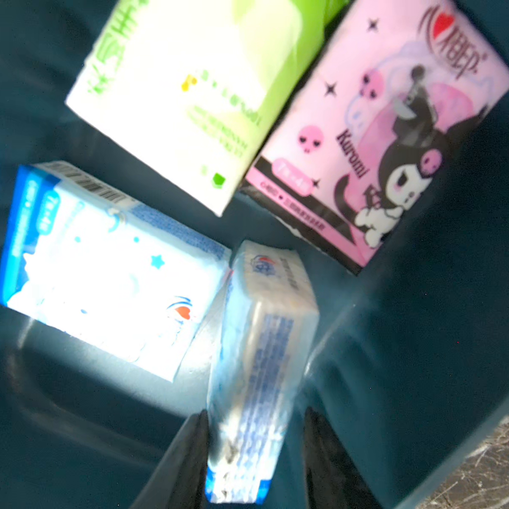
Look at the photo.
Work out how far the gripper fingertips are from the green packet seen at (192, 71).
4.0 inches
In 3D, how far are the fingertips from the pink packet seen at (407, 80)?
4.2 inches
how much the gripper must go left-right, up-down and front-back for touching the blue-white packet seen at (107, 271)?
Left 2.0 inches / up 1.6 inches / forward 0.9 inches
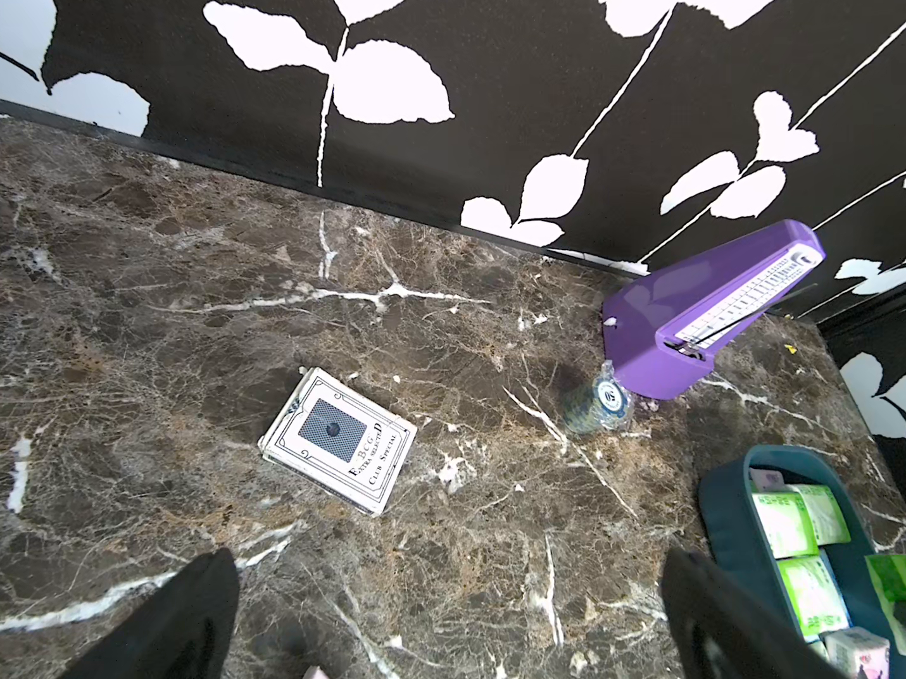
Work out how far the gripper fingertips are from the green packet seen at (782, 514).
17.0 inches
